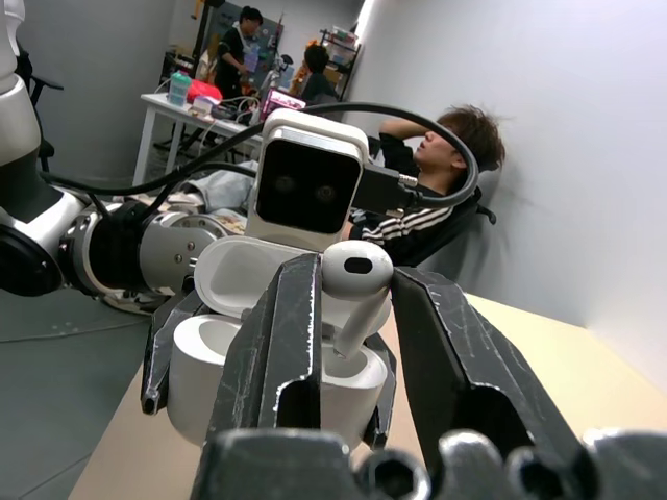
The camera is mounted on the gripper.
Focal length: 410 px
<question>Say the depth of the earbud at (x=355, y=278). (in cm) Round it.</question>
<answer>Approximately 10 cm</answer>
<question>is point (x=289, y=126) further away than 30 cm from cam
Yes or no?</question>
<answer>No</answer>
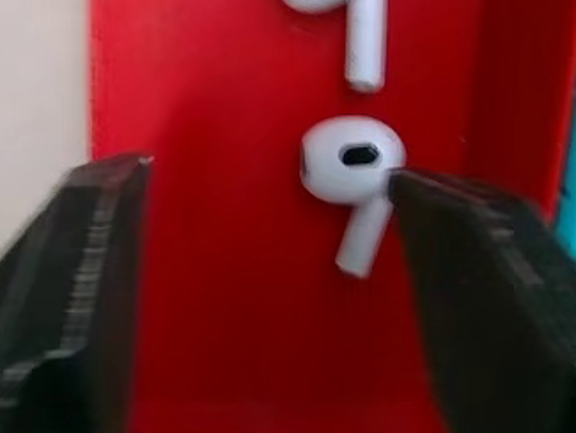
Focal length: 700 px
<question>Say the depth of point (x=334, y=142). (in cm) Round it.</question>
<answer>Approximately 12 cm</answer>
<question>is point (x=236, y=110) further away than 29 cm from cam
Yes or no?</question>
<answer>No</answer>
